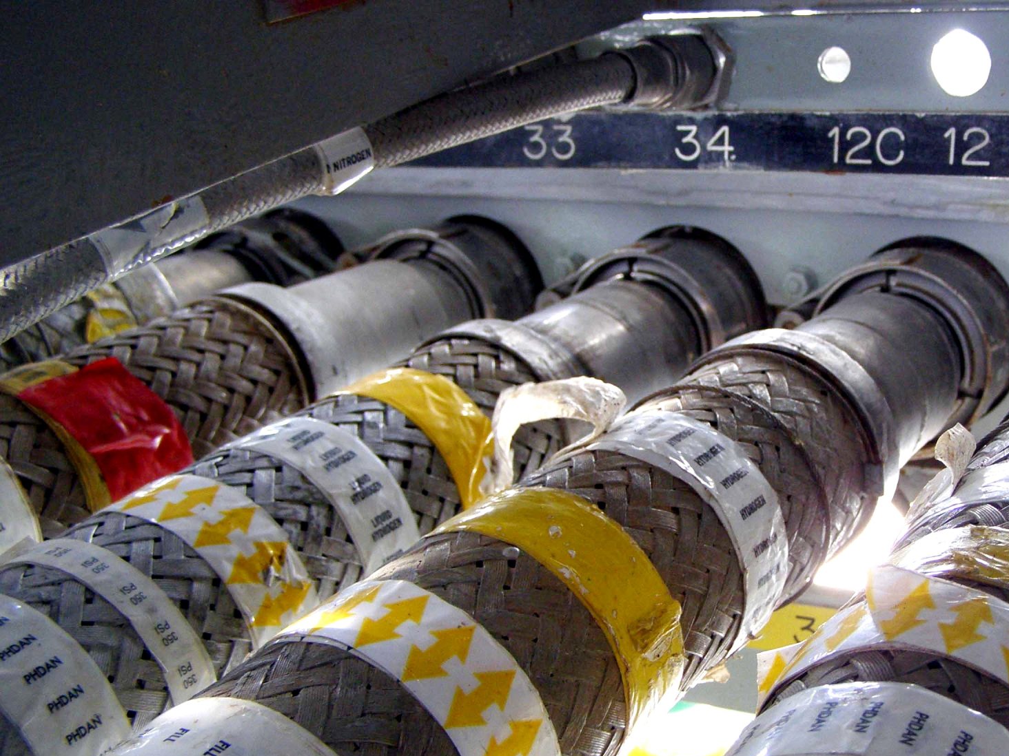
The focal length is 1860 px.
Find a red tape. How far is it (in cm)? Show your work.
Pixel: (114, 423)
Endpoints: (49, 378), (180, 468)
Size in pixels = √((180 − 49)² + (468 − 378)²) = 159 px
Actual size ≈ 8.7 cm
Depth = focal length × actual size ÷ size in pixels = 1860 × 8.7 ÷ 159 = 101.8 cm
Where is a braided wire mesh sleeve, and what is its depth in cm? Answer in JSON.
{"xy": [561, 623], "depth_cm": 81.8}
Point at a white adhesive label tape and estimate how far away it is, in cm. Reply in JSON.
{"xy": [991, 655], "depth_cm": 76.9}
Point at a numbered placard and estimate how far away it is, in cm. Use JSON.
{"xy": [912, 148], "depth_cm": 112.6}
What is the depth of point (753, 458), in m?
0.921
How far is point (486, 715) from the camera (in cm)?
78.0
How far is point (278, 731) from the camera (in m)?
0.749
